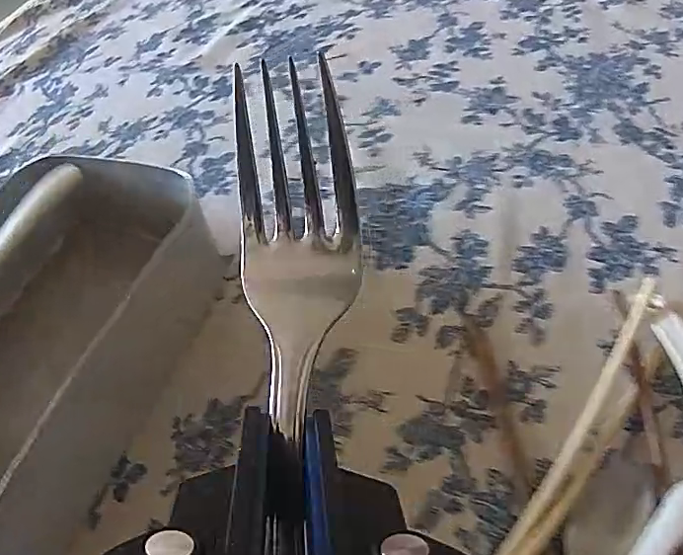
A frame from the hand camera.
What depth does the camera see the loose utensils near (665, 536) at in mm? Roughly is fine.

Roughly 173 mm from the viewpoint.

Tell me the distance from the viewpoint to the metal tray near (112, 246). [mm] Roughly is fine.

It's roughly 312 mm from the lens.

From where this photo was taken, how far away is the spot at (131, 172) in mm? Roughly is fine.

Roughly 280 mm from the viewpoint.

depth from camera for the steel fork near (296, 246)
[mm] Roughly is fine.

137 mm from the camera.

